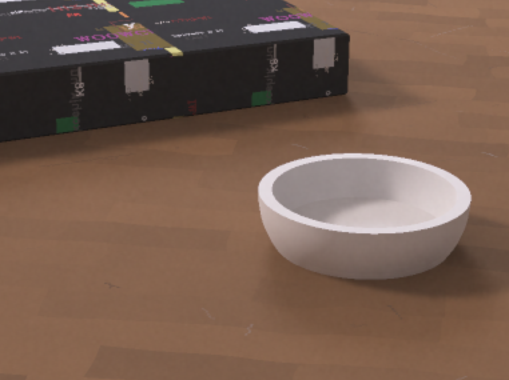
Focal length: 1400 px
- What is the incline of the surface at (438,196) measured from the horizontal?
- 79°
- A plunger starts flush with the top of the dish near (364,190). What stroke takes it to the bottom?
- 1.1 cm
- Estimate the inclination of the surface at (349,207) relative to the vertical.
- 90°
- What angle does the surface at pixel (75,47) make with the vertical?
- 90°
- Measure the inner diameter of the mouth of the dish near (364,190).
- 4.9 cm
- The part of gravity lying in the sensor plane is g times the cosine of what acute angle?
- 22°
